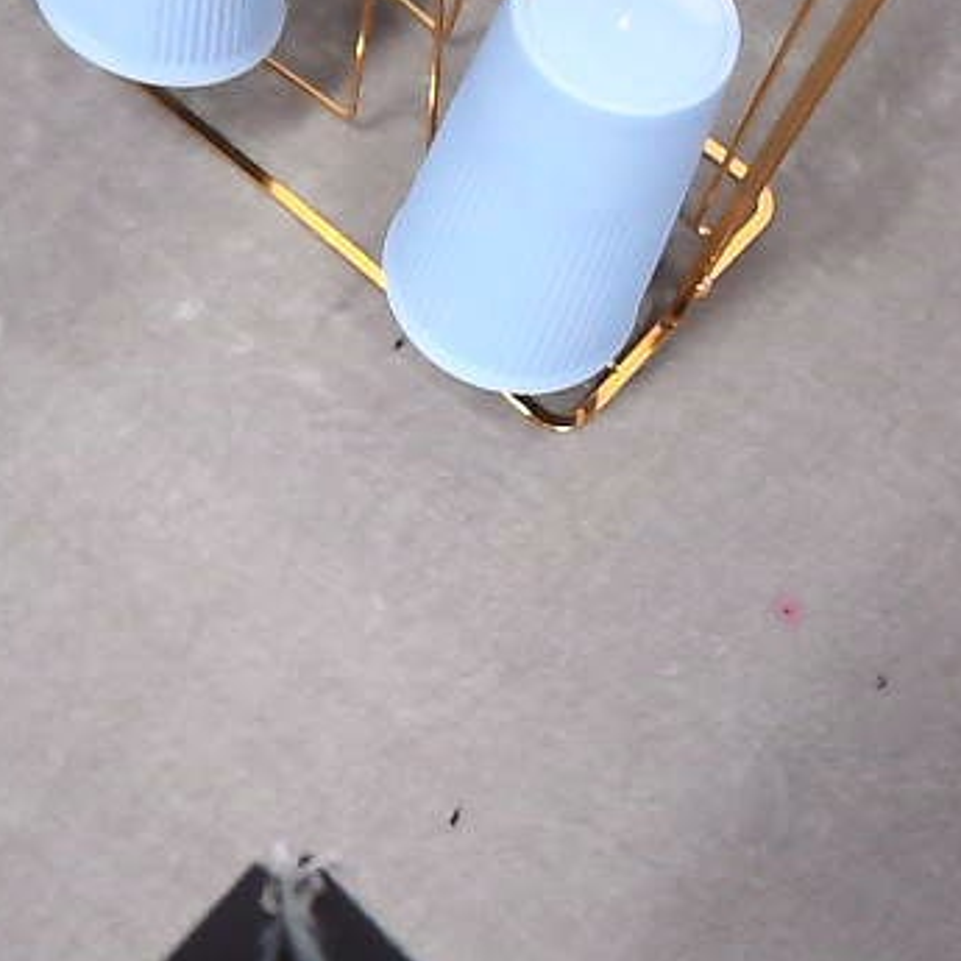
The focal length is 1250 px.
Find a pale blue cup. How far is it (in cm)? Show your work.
Location: (533, 224)
Endpoints: (443, 127), (674, 215)
Apparent size = sqrt((674 - 443)^2 + (215 - 127)^2) = 247 px
Real size ≈ 6.6 cm
Distance = focal length * real size / apparent size = 1250 * 6.6 / 247 = 33.4 cm
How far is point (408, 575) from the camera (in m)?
0.416
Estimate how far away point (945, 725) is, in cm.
41.2
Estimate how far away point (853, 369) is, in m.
0.444
